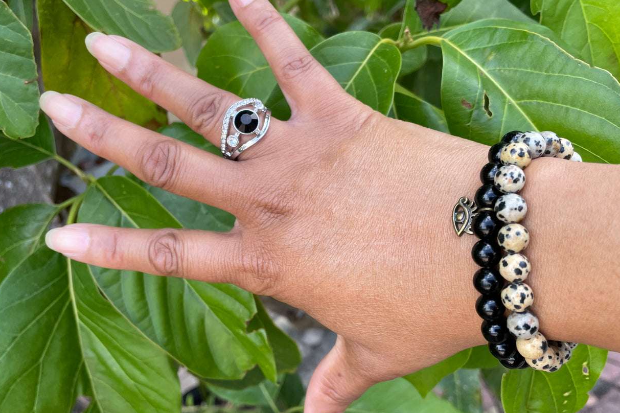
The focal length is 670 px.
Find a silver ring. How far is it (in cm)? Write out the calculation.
Position in the image: (243, 126)
Endpoints: (224, 156), (260, 100)
Size in the image = sqrt((260 - 224)^2 + (156 - 100)^2) = 67 px
Actual size: about 2.4 cm
Depth = focal length * actual size / size in the image = 670 * 2.4 / 67 = 24.0 cm
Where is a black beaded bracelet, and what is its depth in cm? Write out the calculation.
Position in the image: (506, 252)
Endpoints: (506, 135), (512, 368)
Size in the image = sqrt((512 - 506)^2 + (368 - 135)^2) = 233 px
Actual size: about 7.3 cm
Depth = focal length * actual size / size in the image = 670 * 7.3 / 233 = 21.0 cm
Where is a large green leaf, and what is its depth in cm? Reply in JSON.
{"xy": [534, 92], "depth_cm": 24.6}
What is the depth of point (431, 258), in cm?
22.7
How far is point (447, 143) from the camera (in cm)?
24.0
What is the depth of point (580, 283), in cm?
20.2
